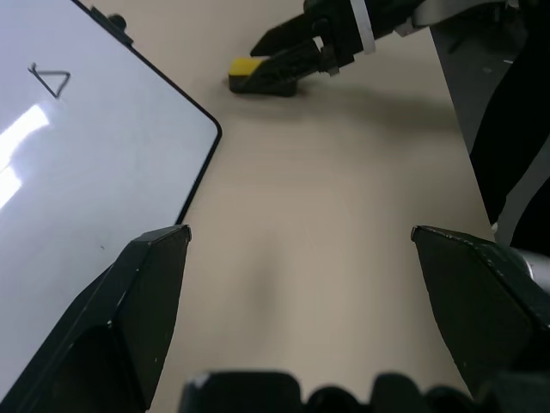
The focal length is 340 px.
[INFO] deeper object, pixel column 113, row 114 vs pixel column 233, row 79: pixel column 233, row 79
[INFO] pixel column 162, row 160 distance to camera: 0.234 m
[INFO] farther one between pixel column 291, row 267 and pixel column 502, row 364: pixel column 291, row 267
